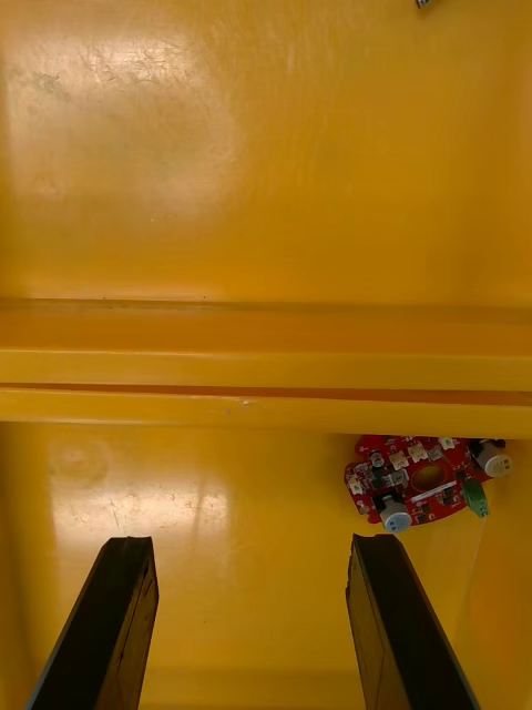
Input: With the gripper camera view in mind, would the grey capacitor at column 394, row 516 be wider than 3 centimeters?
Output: no
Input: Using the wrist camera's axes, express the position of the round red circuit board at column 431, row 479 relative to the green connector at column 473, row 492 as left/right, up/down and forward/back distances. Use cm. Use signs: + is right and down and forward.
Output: [-2.3, -0.6, 0.5]
